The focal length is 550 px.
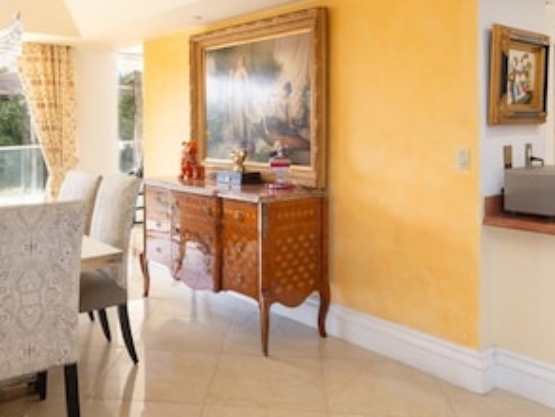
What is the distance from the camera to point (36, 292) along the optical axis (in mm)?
2172

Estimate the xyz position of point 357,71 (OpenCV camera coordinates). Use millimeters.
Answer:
(489, -874, 3470)

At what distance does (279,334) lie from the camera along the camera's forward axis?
3.79m

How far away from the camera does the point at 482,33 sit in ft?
9.39

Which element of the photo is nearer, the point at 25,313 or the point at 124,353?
the point at 25,313

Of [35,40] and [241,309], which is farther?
[35,40]

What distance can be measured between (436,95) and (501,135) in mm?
398

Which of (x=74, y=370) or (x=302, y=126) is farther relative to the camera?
(x=302, y=126)

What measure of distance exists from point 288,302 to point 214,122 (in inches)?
65.9

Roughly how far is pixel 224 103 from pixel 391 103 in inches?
59.3

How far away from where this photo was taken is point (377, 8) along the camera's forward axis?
10.8 ft

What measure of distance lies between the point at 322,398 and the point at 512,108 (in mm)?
1808

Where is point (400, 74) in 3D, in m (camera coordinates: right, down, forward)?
(0.70, -0.79, 3.23)

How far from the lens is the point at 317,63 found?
3574 mm

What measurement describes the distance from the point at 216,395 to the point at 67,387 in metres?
0.86

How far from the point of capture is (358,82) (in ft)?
11.4

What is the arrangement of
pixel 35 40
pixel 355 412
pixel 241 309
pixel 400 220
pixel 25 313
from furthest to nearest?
pixel 35 40 → pixel 241 309 → pixel 400 220 → pixel 355 412 → pixel 25 313

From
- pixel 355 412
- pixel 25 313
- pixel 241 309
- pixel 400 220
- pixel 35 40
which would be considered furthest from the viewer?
pixel 35 40

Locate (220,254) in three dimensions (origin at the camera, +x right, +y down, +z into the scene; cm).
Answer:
(-38, 29, 363)

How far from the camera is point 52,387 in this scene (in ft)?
9.70

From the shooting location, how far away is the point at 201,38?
174 inches

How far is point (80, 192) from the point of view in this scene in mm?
3765

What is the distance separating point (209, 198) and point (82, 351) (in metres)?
1.21
